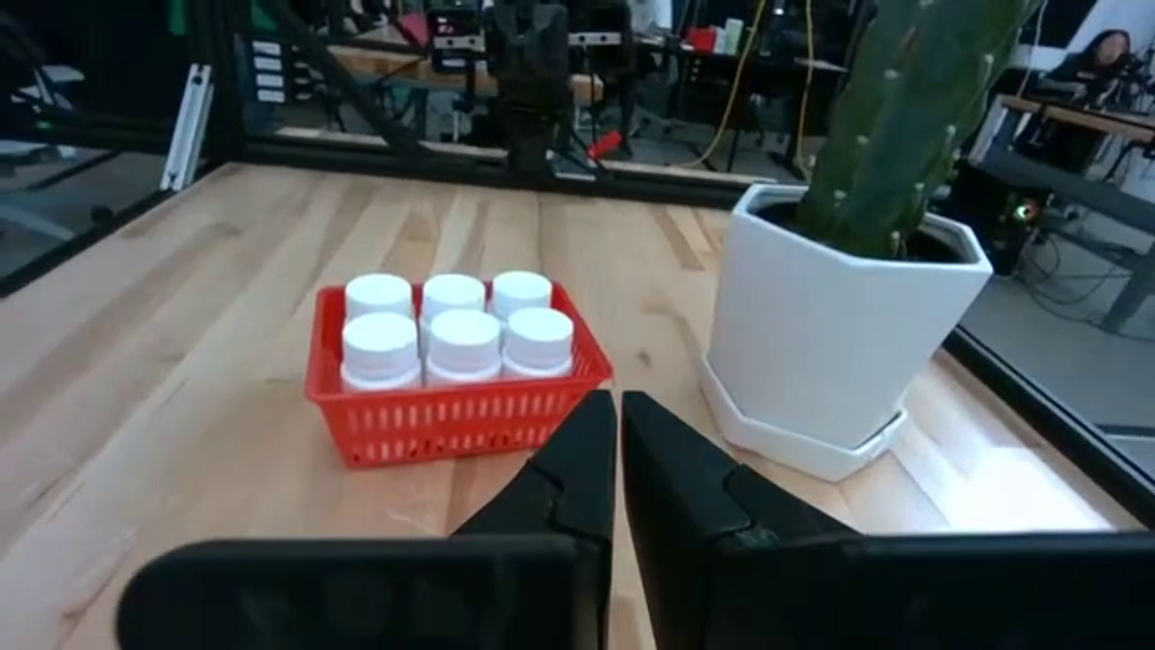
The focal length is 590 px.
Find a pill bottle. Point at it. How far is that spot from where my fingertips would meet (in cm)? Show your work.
Where the fingertips would meet: at (631, 424), depth ≈ 10.9 cm
Pill bottle: at (538, 333), depth ≈ 31.1 cm
Forward = object depth − fingertip depth = 31.1 − 10.9 = 20.2 cm
Right of the fingertips ≈ -2.9 cm
Down from the fingertips ≈ -1.4 cm
Total distance = √(forward² + right² + down²) = √(20.2² + (-2.9)² + (-1.4)²) = 20.5 cm
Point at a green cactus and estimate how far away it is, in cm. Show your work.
Pixel: (935, 47)
Opposite edges: (850, 81), (964, 139)
Size in the image = √((964 − 850)² + (139 − 81)²) = 128 px
Actual size ≈ 6.1 cm
Depth = focal length × actual size / size in the image = 590 × 6.1 / 128 = 28.1 cm
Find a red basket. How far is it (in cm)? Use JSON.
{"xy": [482, 417], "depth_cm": 30.8}
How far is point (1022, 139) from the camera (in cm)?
340.4
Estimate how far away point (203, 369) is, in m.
0.364
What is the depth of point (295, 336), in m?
0.407
